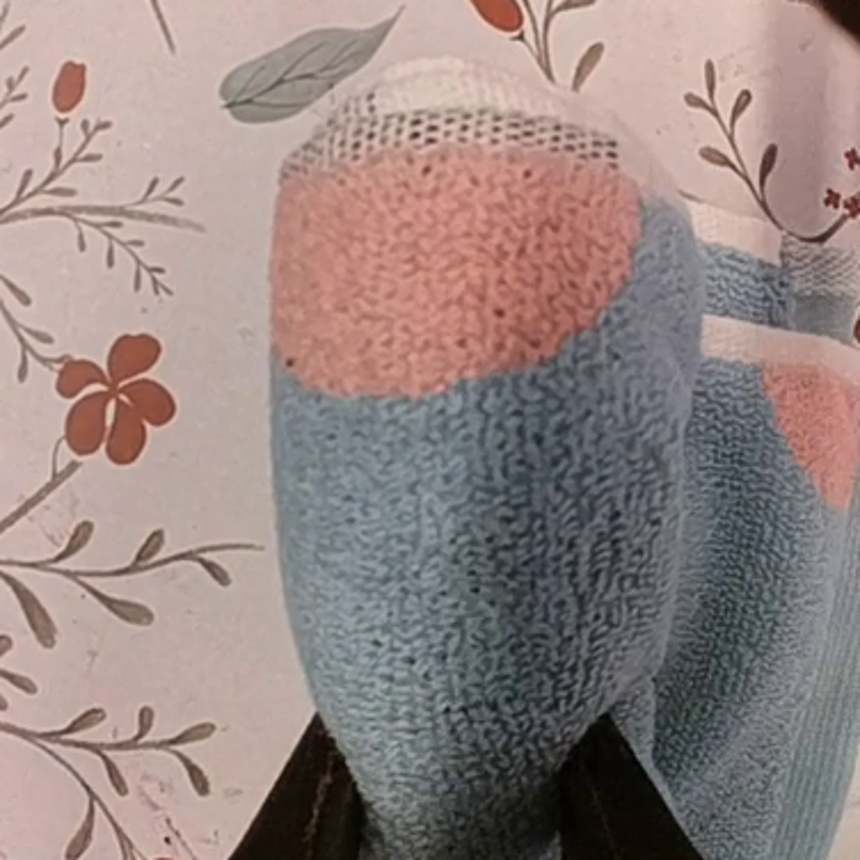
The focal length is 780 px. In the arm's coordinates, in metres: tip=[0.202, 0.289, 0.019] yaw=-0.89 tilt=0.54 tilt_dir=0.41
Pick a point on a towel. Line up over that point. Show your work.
Towel: pixel (472, 476)
Where the gripper would land: (443, 684)
Gap right in the picture ~ -0.004 m
Gap up in the picture ~ 0.037 m
Picture right, in the arm's axes = (cos(yaw), sin(yaw)) = (cos(-0.89), sin(-0.89)) = (0.629, -0.777)
Picture up, in the arm's axes = (-sin(yaw), cos(yaw)) = (0.777, 0.629)
Move = gap right * picture right + gap up * picture up = -0.004 * (0.629, -0.777) + 0.037 * (0.777, 0.629) = (0.026, 0.026) m
Goal = tip + move = (0.202, 0.289) + (0.026, 0.026) = (0.228, 0.315) m
Length of the move = sqrt(0.026**2 + 0.026**2) = 0.037 m
Lined up before moving (within 0.02 m)? 0.037 >= 0.02, so no
